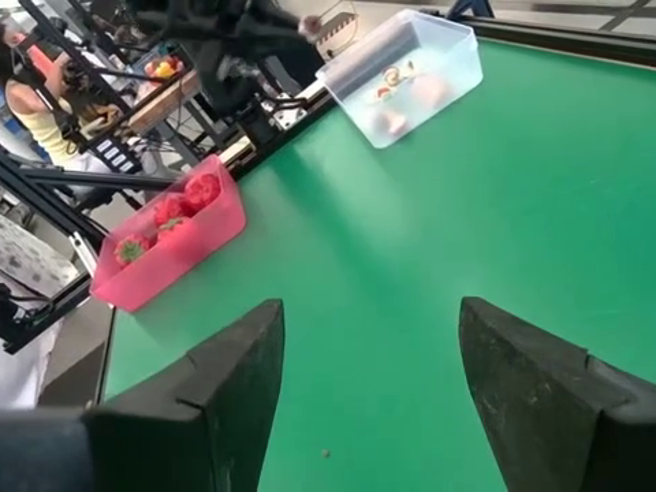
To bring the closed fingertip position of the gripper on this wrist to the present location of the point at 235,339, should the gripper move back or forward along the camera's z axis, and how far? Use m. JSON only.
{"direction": "back", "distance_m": 0.027}

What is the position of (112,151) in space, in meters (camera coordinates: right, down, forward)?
(-1.116, -0.493, 2.320)

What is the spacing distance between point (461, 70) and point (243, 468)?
59.2 centimetres

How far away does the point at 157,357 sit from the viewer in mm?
576

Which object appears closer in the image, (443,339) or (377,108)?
(443,339)

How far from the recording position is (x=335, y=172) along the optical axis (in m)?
0.65

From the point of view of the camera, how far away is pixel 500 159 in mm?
469

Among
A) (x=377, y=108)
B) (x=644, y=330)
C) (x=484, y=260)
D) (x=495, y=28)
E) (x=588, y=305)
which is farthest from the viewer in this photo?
(x=495, y=28)

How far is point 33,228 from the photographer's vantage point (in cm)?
371.1

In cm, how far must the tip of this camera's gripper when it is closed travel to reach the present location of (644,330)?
26.2

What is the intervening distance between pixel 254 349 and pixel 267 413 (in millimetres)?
18

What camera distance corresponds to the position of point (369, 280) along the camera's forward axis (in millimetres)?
456

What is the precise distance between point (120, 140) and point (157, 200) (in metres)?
1.76

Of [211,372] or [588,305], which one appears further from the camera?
[588,305]

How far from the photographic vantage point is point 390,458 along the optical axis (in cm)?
31.9

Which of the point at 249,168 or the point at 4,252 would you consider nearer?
the point at 249,168

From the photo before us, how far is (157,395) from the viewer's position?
62 mm

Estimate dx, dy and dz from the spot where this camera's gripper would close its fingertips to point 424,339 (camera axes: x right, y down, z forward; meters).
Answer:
(0.069, 0.060, 0.263)

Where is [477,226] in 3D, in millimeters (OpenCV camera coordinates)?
(143, -19, 424)

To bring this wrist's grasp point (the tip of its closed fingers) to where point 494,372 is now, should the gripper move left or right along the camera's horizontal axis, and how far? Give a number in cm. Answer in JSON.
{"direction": "right", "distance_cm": 2.1}

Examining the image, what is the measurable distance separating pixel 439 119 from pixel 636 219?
0.30 metres

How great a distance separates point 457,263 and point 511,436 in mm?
337

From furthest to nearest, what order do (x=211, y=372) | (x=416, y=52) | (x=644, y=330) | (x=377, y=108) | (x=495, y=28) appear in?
(x=416, y=52) → (x=495, y=28) → (x=377, y=108) → (x=644, y=330) → (x=211, y=372)

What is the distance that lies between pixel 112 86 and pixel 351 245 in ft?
7.68

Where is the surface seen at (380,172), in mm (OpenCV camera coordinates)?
(68, -95, 579)

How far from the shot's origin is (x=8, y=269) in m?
3.05

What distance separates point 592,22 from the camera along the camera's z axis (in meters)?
2.35
